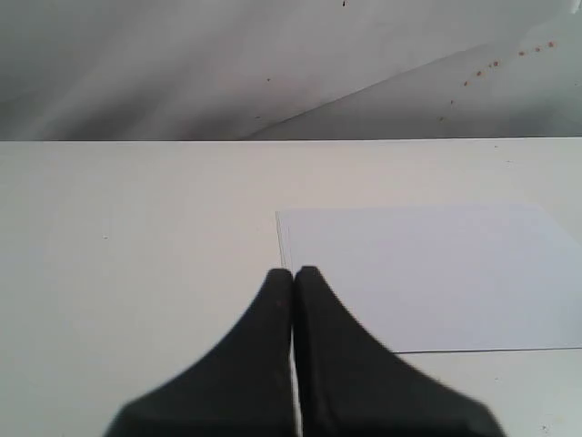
Input: How much more forward travel do the fingers need to be level with the paper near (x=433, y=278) (millimeters)?
Output: 299 mm
Input: How far is the paper laterally from where the fingertips are (millimeters)?
Output: 145 mm right
